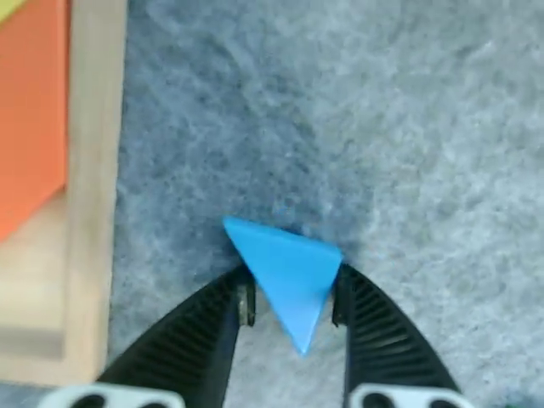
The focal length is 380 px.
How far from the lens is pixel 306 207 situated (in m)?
0.111

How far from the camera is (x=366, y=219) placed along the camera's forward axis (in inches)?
4.44

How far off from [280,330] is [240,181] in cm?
5.0

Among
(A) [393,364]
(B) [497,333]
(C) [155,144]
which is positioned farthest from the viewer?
(B) [497,333]

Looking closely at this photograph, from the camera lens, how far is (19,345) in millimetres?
119

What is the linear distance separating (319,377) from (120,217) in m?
0.082

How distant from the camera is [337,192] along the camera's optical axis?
110 mm

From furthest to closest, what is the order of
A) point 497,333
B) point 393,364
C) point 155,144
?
point 497,333, point 155,144, point 393,364

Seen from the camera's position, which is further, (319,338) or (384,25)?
(319,338)

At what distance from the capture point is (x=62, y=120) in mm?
94

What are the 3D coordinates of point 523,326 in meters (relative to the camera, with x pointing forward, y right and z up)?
(0.126, 0.079, -0.040)

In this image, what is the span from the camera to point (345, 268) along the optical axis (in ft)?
0.375

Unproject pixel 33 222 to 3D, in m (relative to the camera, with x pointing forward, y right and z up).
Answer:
(0.108, -0.070, -0.005)

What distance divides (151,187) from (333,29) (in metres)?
0.065

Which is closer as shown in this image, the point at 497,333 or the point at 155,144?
the point at 155,144

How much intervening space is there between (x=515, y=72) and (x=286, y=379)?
11.4cm

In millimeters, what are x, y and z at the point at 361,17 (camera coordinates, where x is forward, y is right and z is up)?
(97, 20, 47)

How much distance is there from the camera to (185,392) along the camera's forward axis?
0.252 ft

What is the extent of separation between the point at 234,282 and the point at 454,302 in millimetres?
70

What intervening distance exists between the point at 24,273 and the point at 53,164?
38 mm

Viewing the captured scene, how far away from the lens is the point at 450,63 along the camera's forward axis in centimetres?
10.1

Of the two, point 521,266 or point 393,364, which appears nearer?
point 393,364

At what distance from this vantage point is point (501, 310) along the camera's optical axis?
124mm
